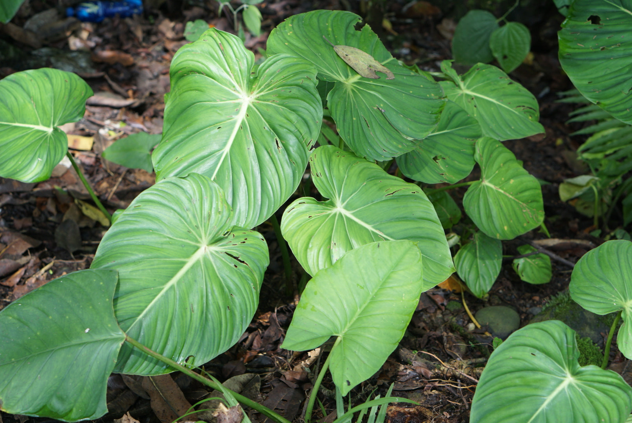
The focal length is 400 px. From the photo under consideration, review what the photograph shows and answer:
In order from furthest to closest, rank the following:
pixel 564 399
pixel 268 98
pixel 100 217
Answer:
pixel 100 217, pixel 268 98, pixel 564 399

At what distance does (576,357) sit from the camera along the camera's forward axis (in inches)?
45.1

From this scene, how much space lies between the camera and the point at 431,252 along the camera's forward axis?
4.34 feet

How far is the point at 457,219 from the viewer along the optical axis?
193 cm

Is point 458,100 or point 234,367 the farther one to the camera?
point 458,100

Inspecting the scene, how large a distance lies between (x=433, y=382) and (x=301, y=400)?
49 centimetres

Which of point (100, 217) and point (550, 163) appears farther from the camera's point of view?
point (550, 163)

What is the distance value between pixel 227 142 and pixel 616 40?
1.58 meters

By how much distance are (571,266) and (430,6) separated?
2.88m

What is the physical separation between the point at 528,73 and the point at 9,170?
3.53 m

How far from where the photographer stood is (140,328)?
111cm

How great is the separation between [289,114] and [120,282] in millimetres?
755

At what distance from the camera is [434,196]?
6.56 ft

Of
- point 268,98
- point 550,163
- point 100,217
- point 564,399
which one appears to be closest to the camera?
point 564,399

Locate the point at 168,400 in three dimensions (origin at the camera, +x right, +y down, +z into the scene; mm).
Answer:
(-515, 659, 1406)

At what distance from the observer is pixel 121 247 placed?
118cm

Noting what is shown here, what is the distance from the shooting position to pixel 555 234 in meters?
2.35

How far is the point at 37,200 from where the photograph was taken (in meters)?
2.16

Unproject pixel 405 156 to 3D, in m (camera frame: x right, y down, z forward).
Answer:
(0.37, -0.23, 1.67)

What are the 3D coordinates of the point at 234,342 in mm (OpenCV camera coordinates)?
(-240, 384, 1176)

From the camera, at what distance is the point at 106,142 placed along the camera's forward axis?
2.54m

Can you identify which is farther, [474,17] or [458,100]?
[474,17]

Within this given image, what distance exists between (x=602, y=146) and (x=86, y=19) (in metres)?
3.89
